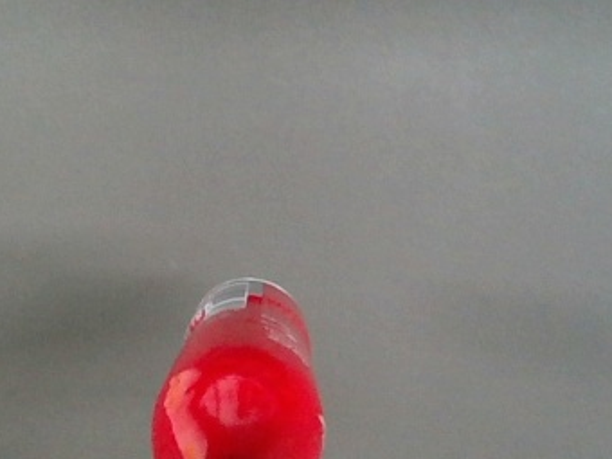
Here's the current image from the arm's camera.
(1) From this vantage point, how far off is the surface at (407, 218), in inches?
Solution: 21.3 in
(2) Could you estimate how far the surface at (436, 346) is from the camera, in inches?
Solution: 22.1 in
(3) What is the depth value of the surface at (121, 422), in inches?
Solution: 21.7 in
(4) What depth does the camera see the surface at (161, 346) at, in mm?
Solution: 543 mm
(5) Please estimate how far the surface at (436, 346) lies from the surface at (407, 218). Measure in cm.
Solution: 10.8 cm
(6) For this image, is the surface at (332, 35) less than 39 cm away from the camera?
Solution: No
